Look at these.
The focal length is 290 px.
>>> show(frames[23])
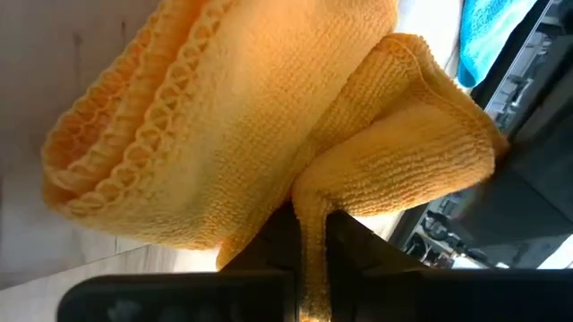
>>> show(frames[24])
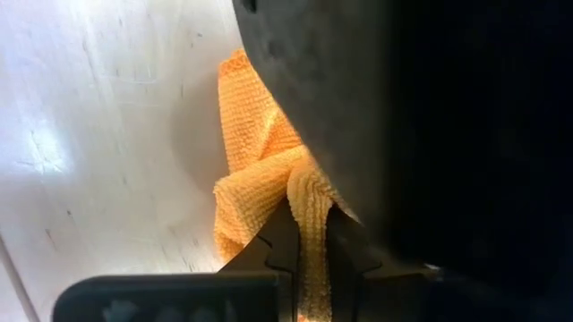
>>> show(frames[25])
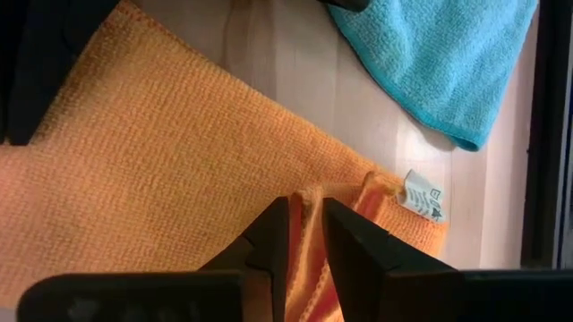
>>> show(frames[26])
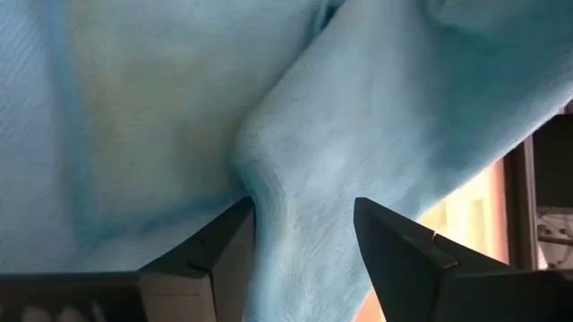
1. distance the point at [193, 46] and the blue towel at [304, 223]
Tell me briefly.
Estimated: 8.5 cm.
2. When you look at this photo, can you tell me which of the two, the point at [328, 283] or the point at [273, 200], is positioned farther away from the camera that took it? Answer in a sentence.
The point at [328, 283] is farther.
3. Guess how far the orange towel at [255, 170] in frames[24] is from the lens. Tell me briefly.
10.3 cm, roughly.
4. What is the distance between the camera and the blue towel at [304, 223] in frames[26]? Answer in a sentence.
The depth is 13.0 cm.
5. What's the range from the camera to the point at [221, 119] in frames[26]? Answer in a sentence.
The depth is 11.4 cm.
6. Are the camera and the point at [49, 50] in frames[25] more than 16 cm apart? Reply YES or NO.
NO
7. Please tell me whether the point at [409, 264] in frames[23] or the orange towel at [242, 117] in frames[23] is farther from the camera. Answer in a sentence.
It would be the orange towel at [242, 117] in frames[23].
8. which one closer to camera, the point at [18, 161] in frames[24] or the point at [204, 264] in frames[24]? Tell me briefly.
The point at [18, 161] in frames[24], it seems.
